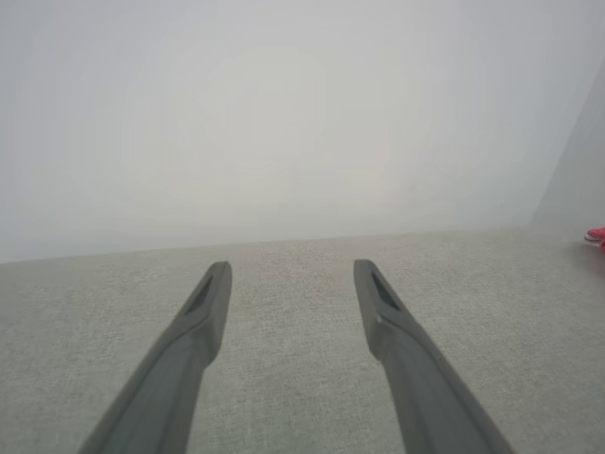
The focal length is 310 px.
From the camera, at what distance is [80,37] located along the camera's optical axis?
36.2 cm

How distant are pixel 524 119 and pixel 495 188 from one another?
13.5 cm

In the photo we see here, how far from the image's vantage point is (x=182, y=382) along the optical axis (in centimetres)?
6.6

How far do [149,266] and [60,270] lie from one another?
8.7cm

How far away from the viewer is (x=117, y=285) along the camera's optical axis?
273 millimetres

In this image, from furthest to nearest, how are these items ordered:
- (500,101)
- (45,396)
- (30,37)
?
(500,101) > (30,37) > (45,396)

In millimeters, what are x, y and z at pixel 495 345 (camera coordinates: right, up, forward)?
(141, -87, 221)

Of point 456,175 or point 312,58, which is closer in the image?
point 312,58

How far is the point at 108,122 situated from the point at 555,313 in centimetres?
55.1

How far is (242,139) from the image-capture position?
46.9cm

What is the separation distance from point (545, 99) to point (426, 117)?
9.33 inches

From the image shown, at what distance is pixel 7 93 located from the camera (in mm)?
371

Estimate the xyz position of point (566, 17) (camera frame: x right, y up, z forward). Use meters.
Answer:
(0.417, 0.331, 0.479)

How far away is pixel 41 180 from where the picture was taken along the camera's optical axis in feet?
1.413

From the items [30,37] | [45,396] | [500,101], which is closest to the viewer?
[45,396]

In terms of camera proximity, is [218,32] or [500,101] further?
[500,101]

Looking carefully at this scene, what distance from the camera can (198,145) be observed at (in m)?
0.458

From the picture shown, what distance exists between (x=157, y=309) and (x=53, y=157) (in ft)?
1.098

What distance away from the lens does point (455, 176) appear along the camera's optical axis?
59.2 cm

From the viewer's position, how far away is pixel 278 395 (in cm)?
18.1

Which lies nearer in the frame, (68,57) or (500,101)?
(68,57)

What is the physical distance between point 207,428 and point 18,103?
46.6 cm

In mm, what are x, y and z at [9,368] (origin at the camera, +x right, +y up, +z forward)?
(-195, -94, 189)
